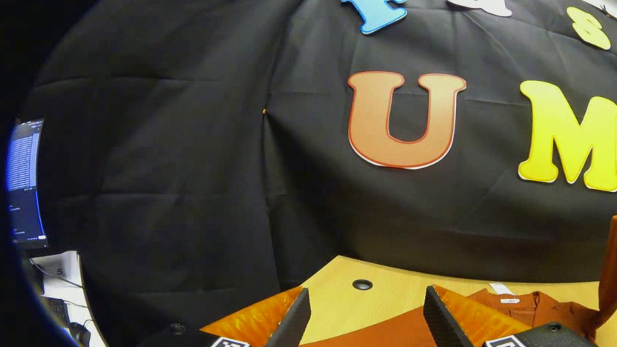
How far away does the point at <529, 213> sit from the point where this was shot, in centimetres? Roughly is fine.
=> Around 37 centimetres.
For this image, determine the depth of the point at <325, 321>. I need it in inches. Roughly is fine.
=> Roughly 15 inches.
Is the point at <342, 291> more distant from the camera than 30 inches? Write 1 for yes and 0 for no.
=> 0
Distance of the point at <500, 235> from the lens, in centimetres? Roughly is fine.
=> Its depth is about 41 centimetres.
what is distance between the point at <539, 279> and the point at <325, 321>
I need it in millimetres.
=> It comes to 604 millimetres.
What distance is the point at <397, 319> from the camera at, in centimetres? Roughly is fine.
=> About 37 centimetres.
